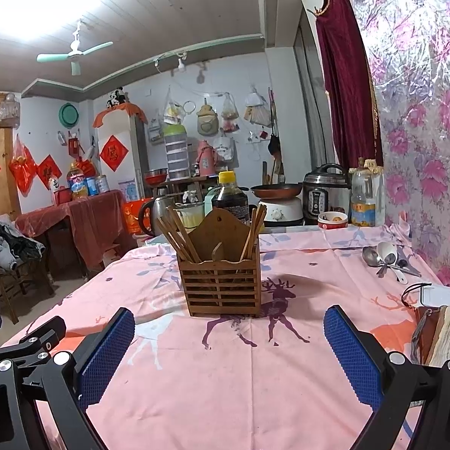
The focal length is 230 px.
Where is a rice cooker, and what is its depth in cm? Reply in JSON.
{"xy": [327, 193], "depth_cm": 96.8}
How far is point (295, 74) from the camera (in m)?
1.94
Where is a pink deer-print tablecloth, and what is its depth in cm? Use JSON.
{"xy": [229, 398], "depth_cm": 25.3}
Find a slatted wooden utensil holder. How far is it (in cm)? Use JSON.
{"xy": [221, 280], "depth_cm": 42.0}
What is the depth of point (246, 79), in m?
2.19
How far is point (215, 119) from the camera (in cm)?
238.4
